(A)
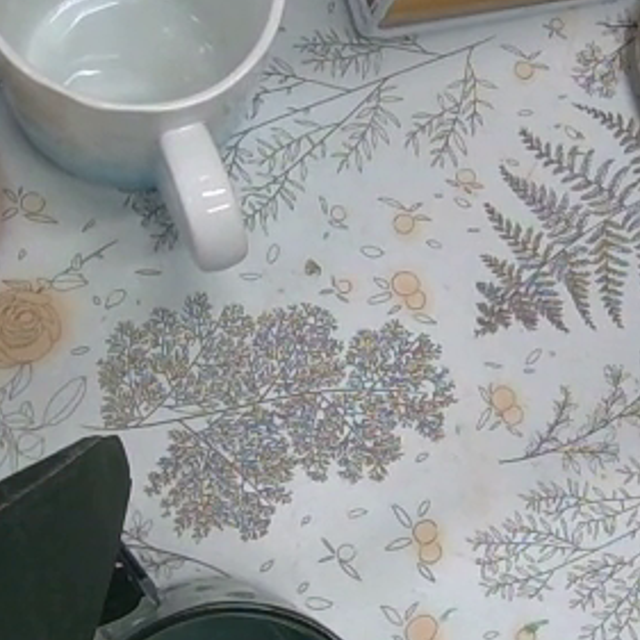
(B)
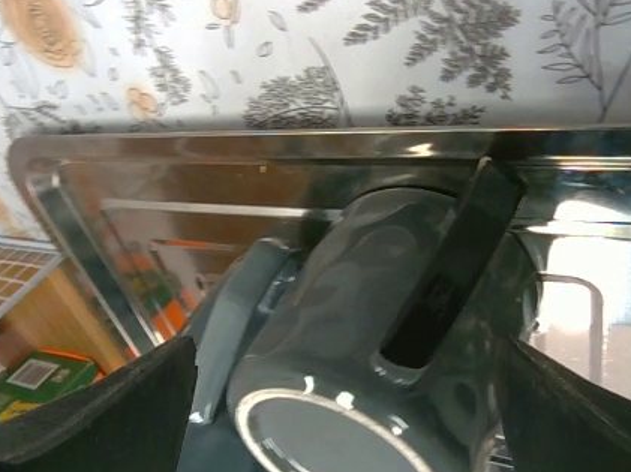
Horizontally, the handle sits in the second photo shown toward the right.
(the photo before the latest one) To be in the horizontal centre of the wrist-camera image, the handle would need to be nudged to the right.
